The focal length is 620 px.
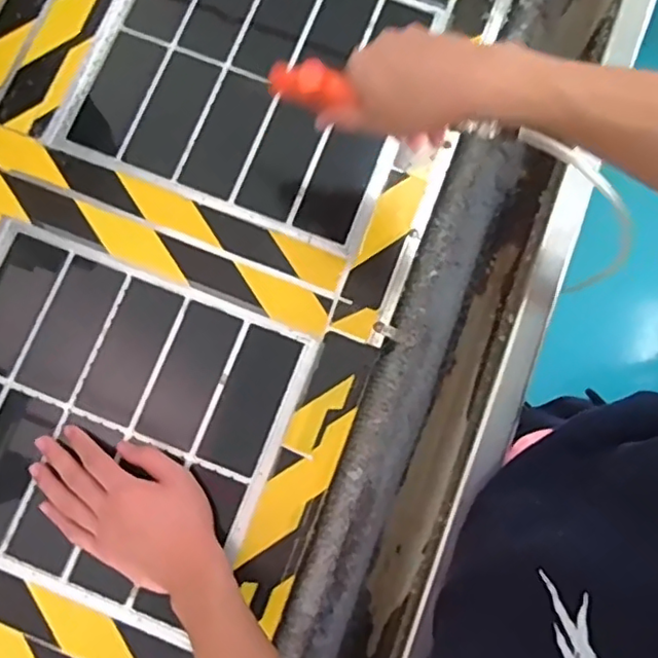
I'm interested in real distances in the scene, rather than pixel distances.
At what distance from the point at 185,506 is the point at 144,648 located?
138 millimetres

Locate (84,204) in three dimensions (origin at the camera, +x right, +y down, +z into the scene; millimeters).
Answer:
(-239, -122, 592)

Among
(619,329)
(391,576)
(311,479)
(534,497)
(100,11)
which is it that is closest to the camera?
(534,497)

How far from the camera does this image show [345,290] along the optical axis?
592mm

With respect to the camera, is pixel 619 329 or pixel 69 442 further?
pixel 619 329

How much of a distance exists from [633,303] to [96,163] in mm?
1421

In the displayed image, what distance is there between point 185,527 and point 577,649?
0.311 meters

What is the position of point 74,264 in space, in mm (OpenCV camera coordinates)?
(-244, -62, 581)

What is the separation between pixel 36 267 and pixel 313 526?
1.169 ft

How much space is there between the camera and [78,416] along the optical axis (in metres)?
0.558

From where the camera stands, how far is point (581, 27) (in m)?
0.854

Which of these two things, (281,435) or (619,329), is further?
(619,329)

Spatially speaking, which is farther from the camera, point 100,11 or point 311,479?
point 100,11

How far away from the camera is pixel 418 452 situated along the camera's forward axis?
0.805 meters

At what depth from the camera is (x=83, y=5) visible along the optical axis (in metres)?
0.626

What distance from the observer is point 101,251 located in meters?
0.586

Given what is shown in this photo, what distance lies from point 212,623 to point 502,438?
0.854 ft

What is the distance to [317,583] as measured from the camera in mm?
570

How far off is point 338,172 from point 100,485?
404 mm

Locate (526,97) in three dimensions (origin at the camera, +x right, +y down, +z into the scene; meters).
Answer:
(0.120, -0.141, 0.381)

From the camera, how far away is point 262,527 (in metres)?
0.553

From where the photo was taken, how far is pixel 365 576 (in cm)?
79.2

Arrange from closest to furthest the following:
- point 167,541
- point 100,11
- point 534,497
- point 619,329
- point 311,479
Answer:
point 534,497
point 167,541
point 311,479
point 100,11
point 619,329
